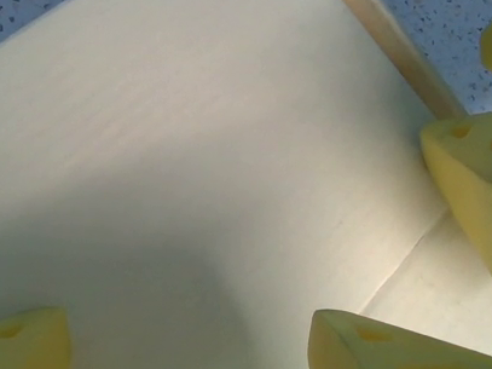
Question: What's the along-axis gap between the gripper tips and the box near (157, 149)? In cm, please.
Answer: 2.8

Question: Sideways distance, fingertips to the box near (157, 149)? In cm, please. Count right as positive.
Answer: -0.7

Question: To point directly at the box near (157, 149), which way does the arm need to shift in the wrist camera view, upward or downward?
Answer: up

